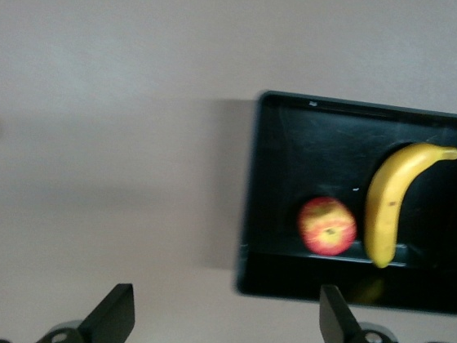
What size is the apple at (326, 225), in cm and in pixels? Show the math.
Physical size ~ 7.5 cm
Opposite edges: (326, 197), (326, 255)
Apparent size = 255 - 197 = 58 px
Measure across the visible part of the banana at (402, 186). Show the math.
Physical size ~ 16.2 cm
Opposite edges: (364, 245), (430, 144)
Apparent size = sqrt((430 - 364)**2 + (245 - 144)**2) = 121 px
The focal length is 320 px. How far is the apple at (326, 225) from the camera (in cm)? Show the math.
Distance = focal length * physical size / apparent size = 320 * 7.5 / 58 = 41.4 cm
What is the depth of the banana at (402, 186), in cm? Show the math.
Distance = focal length * physical size / apparent size = 320 * 16.2 / 121 = 42.8 cm
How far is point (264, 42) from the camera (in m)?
0.406
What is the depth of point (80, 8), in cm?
39.7
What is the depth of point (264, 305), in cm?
50.6
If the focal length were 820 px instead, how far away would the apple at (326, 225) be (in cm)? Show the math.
Distance = focal length * physical size / apparent size = 820 * 7.5 / 58 = 106.0 cm
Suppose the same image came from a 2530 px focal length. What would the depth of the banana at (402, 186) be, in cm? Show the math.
Distance = focal length * physical size / apparent size = 2530 * 16.2 / 121 = 338.7 cm
